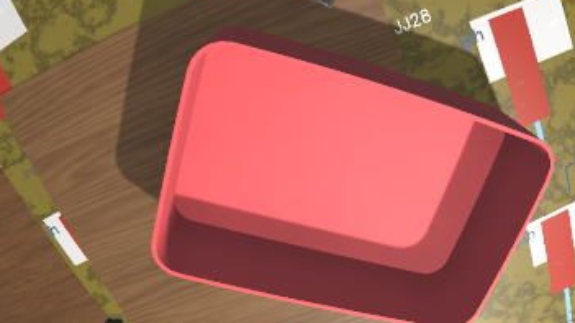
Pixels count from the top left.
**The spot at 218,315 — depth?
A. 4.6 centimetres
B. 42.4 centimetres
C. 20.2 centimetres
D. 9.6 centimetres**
B.

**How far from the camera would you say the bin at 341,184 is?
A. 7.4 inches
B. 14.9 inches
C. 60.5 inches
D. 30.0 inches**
B.

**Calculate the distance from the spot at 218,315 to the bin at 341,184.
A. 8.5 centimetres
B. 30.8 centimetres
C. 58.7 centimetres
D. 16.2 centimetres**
D.

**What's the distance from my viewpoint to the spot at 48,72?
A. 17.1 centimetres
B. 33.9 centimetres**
B.

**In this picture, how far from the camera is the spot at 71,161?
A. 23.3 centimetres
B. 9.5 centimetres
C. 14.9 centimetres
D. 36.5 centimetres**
D.

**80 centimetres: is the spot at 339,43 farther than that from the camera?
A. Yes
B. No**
B.

